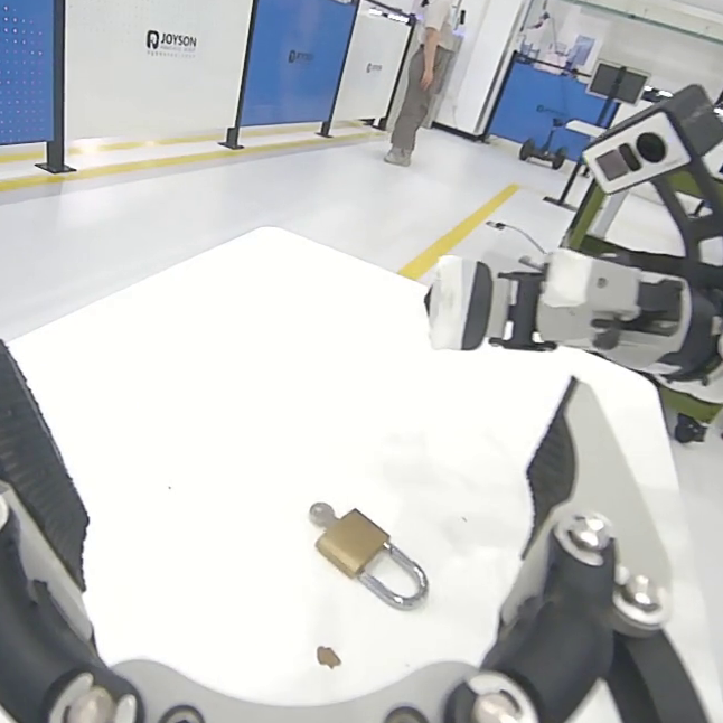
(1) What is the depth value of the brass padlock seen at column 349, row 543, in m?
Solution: approximately 0.356 m
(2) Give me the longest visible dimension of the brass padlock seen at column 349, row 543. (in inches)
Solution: approximately 3.7 in
